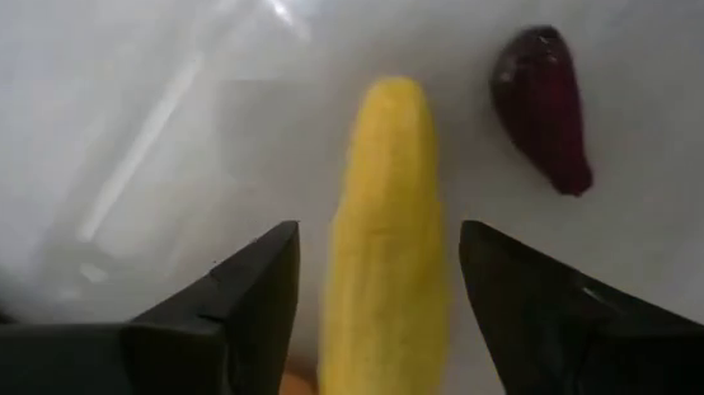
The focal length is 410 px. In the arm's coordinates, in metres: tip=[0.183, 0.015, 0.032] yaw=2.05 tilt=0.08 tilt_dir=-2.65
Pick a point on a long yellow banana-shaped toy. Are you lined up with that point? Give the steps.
Long yellow banana-shaped toy: pixel (385, 230)
Where the gripper would land: (377, 228)
Offset right in the image ≈ 0.003 m
Offset up in the image ≈ -0.001 m
Image right, in the arm's axes = (cos(yaw), sin(yaw)) = (cos(2.05), sin(2.05)) = (-0.461, 0.887)
Image up, in the arm's axes = (-sin(yaw), cos(yaw)) = (-0.887, -0.461)
Move = offset right × image right + offset up × image up = 0.003 × (-0.461, 0.887) + (-0.001) × (-0.887, -0.461) = (0.000, 0.003) m
Target = tip + move = (0.183, 0.015) + (0.000, 0.003) = (0.183, 0.018) m
Distance to move = √(0.000² + 0.003²) = 0.003 m
Lined up (within 0.02 m)? 0.003 < 0.02, so yes
